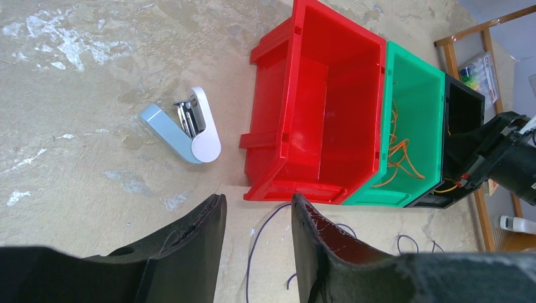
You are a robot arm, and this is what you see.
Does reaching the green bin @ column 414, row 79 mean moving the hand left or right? Right, I think.
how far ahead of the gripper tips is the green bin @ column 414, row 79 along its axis Estimated 0.22m.
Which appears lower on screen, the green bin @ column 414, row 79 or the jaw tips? In the image, the jaw tips appear lower than the green bin @ column 414, row 79.
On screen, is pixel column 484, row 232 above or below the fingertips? In the photo, pixel column 484, row 232 is below the fingertips.
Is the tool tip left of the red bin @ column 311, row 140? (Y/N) Y
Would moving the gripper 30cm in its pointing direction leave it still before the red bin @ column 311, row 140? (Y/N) N
